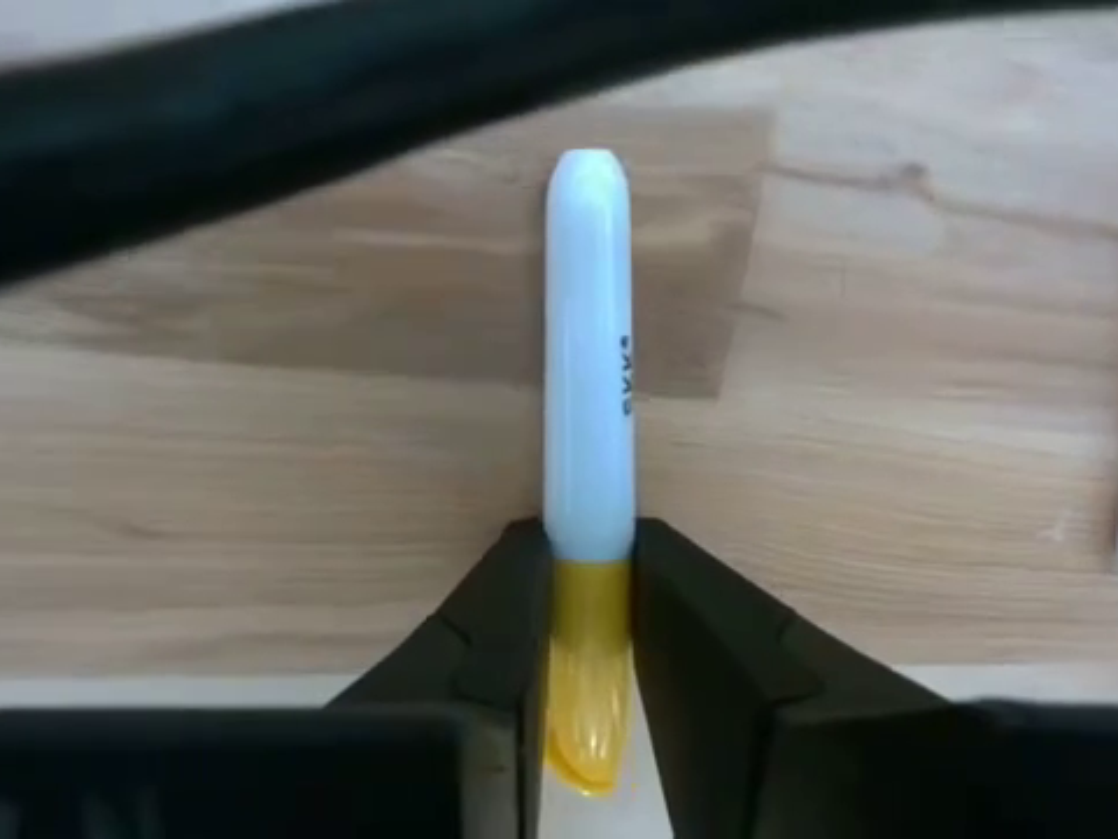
how far apart the yellow-capped marker @ (590, 259) and the yellow cap @ (590, 625)
Use cm. Number only. 4.8
Width of the yellow-capped marker @ (590, 259) please. Use cm. Number only. 1.1
How long is it, the yellow-capped marker @ (590, 259)? Use cm. Number only. 8.9
What distance is the yellow-capped marker @ (590, 259) from the camera at? Use cm. Number only. 9.5
